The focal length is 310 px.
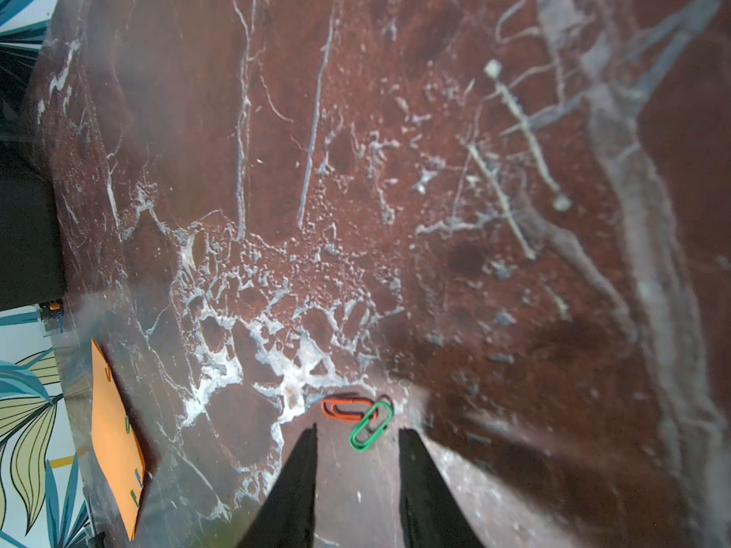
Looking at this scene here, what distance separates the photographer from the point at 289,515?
6.4 cm

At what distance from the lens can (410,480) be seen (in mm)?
77

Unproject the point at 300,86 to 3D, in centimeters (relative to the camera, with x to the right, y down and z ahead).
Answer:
(-2.4, -6.3, 10.9)

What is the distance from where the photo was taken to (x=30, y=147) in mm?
388

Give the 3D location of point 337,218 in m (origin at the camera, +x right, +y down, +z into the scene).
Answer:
(-0.010, -0.018, 0.109)

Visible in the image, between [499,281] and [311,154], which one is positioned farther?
[311,154]

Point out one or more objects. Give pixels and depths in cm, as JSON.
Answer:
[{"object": "red paperclip", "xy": [341, 407], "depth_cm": 12.3}]

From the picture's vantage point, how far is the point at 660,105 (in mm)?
60

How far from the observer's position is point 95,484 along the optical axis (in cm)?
48.1

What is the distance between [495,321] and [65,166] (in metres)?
0.43

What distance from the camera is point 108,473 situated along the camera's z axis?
39.9 cm

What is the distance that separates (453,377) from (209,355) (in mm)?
151

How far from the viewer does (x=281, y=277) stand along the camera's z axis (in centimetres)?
13.2

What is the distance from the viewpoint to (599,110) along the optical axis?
65 millimetres

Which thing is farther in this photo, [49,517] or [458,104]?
[49,517]

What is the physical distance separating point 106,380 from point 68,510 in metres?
0.55

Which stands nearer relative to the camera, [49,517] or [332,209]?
[332,209]

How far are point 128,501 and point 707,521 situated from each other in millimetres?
500
